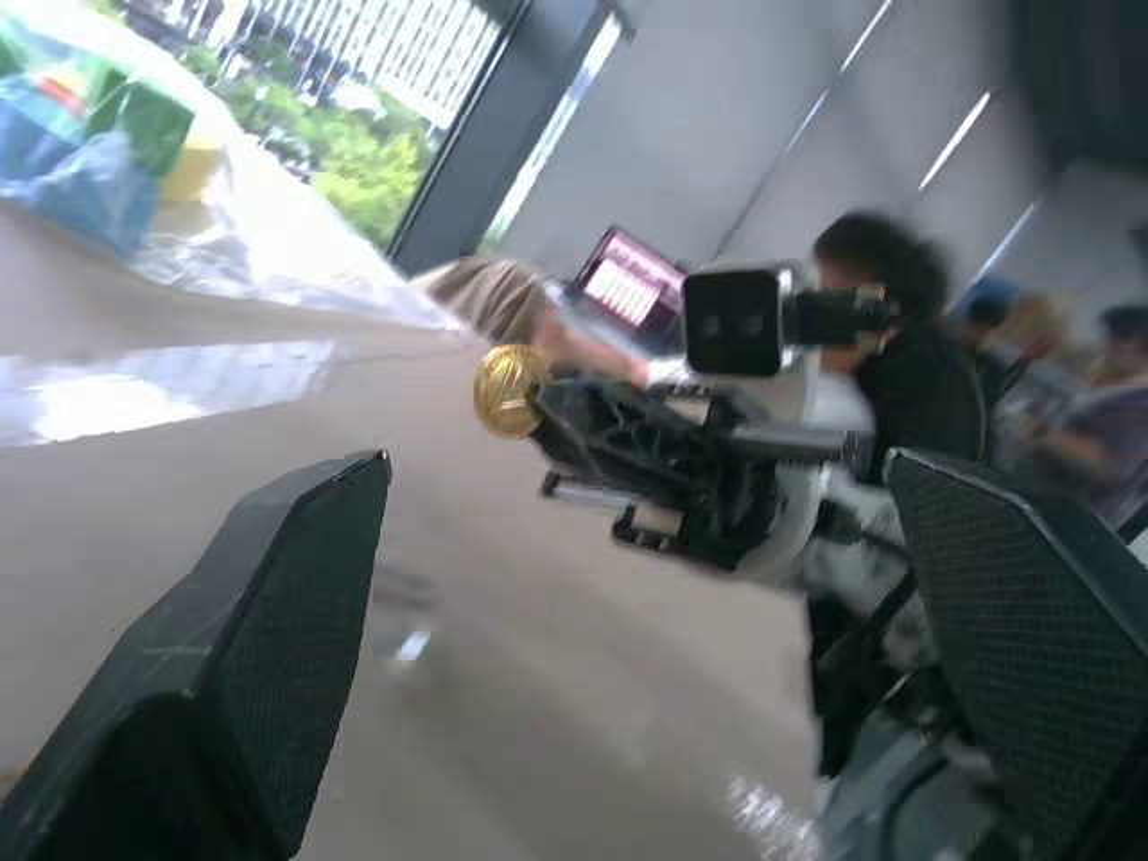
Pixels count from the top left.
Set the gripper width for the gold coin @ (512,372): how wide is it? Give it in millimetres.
approximately 17 mm

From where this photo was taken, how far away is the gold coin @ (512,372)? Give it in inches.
approximately 7.6 in

